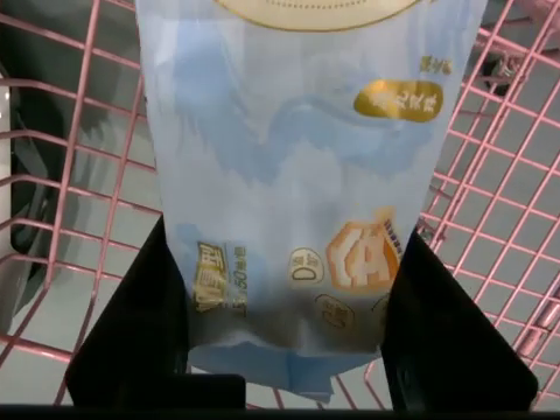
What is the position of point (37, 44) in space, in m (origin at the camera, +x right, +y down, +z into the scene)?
(-0.448, -0.306, 0.667)

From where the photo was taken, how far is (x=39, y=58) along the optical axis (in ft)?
2.220

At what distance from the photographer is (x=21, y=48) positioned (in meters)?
0.662

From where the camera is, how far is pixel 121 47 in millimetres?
687

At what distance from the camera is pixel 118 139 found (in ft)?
2.466

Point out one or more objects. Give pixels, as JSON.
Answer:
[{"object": "pale blue soft pack", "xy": [294, 140]}]

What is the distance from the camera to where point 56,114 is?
27.53 inches

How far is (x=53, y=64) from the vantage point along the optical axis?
68.4 cm

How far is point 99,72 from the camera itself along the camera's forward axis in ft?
2.297

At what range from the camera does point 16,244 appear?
0.602 meters
